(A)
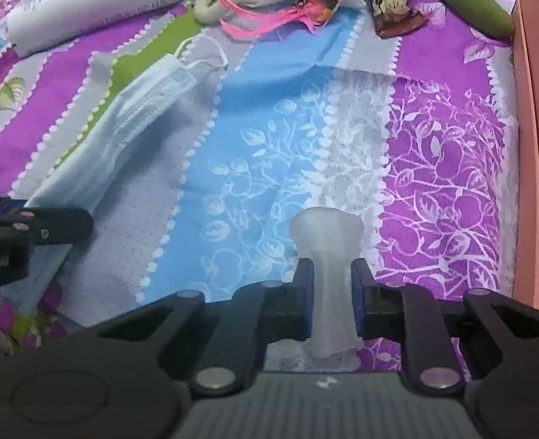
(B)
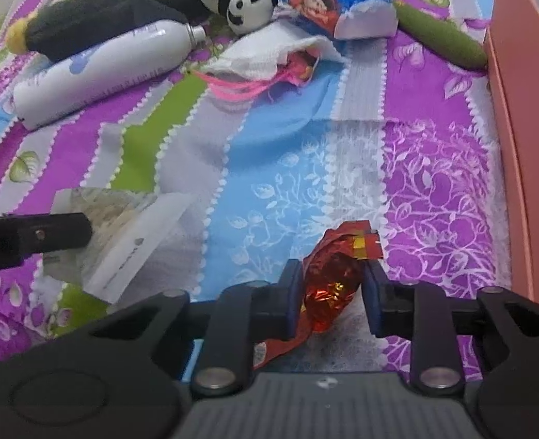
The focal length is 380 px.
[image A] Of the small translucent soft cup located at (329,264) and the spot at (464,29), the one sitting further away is the spot at (464,29).
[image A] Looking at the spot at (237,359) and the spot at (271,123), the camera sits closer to the spot at (237,359).
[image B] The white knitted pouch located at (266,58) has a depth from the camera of 0.31 m.
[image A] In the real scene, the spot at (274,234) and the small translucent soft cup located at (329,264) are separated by 0.06 m, point to point.
